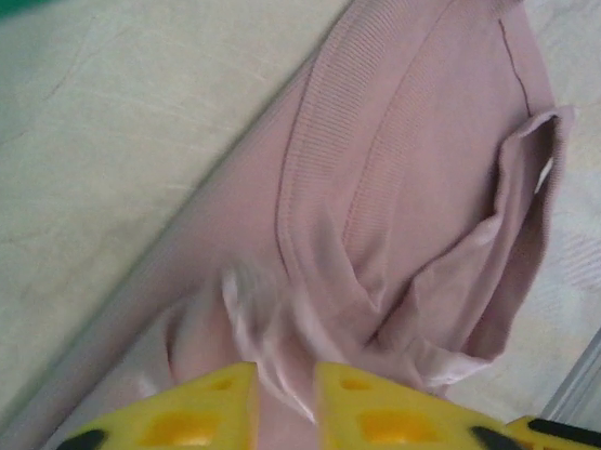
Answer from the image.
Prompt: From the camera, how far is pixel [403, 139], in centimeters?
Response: 20.5 centimeters.

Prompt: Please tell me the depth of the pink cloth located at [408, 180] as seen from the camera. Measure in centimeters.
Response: 21.5 centimeters.

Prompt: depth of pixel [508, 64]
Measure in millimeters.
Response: 251 millimeters.

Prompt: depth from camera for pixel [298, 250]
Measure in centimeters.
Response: 17.7 centimeters.

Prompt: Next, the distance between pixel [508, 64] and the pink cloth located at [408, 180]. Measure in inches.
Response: 4.1 inches.

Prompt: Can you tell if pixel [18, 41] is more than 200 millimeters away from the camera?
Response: No.

